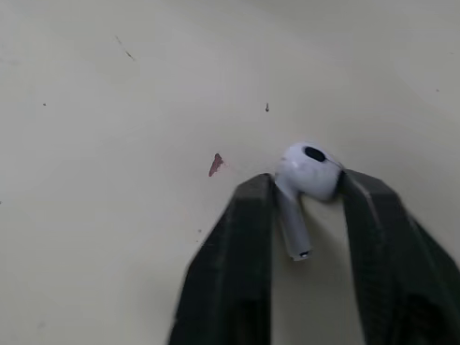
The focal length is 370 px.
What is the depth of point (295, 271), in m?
0.10
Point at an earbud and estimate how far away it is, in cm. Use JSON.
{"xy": [307, 170], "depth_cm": 9.7}
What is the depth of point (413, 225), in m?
0.07
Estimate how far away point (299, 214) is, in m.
0.10
